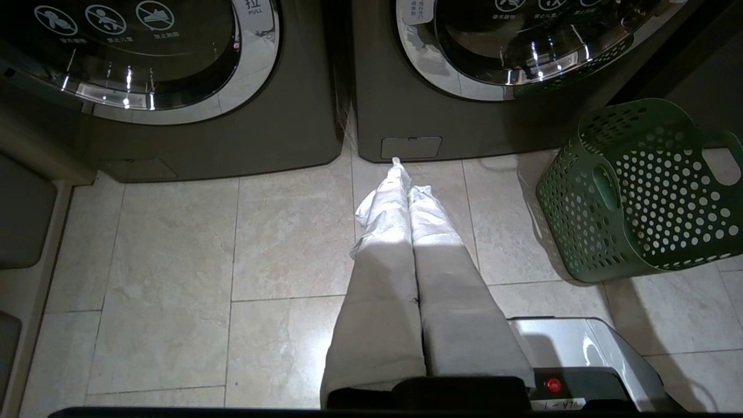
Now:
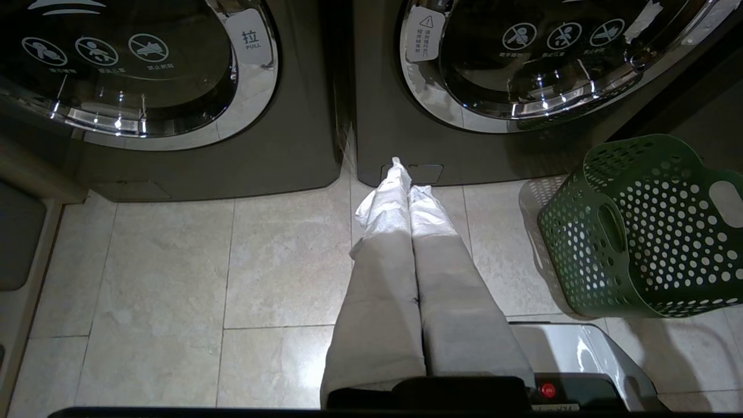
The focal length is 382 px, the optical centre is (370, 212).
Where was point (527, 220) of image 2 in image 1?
[526, 192]
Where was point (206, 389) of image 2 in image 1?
[216, 358]
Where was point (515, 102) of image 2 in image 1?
[510, 68]
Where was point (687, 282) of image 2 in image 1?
[683, 244]
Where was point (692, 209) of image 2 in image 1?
[686, 171]
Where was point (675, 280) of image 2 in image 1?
[672, 243]
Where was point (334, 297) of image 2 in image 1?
[338, 269]
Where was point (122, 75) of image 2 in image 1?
[129, 50]
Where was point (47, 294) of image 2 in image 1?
[60, 272]
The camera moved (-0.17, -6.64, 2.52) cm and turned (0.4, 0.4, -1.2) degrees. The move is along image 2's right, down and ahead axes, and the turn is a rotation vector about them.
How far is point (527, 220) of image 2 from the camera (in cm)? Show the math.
Same point in image 1: (526, 192)
Lens distortion: small
Corrected for the turn = (526, 192) rotated by (-0.4, -0.4, 1.2) degrees = (523, 198)
Disparity in y = 198 - 220 = -22 px
Pixels from centre = 198 - 212 = -14 px
Depth = (focal length * move down - pixels from centre * move ahead) / disparity = (382 * (-6.64) - (-14) * 2.52) / (-22) = (-2536.48 - (-35.28)) / (-22) = -2501.2 / (-22) = 113.7 cm
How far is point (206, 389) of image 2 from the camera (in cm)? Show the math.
Same point in image 1: (216, 358)
Lens distortion: small
Corrected for the turn = (216, 358) rotated by (-0.4, -0.4, 1.2) degrees = (209, 358)
Disparity in y = 358 - 389 = -31 px
Pixels from centre = 358 - 212 = 146 px
Depth = (focal length * move down - pixels from centre * move ahead) / disparity = (382 * (-6.64) - 146 * 2.52) / (-31) = (-2536.48 - 367.92) / (-31) = -2904.4 / (-31) = 93.7 cm
